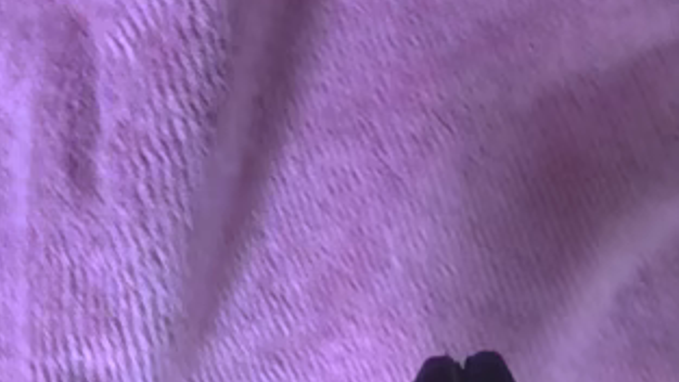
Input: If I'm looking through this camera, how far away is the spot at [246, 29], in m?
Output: 0.151 m
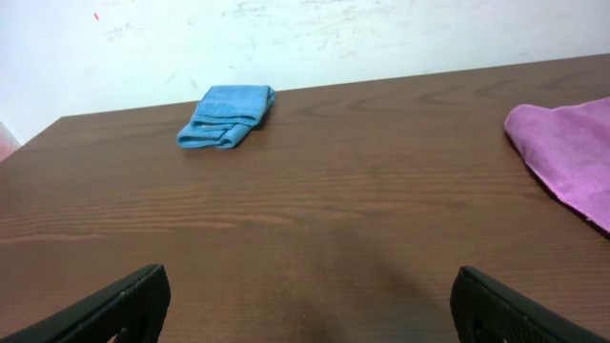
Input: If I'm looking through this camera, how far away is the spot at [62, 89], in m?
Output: 0.668 m
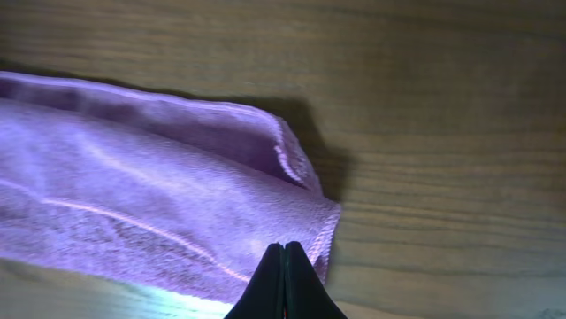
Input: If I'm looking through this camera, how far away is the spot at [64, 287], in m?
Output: 0.203 m
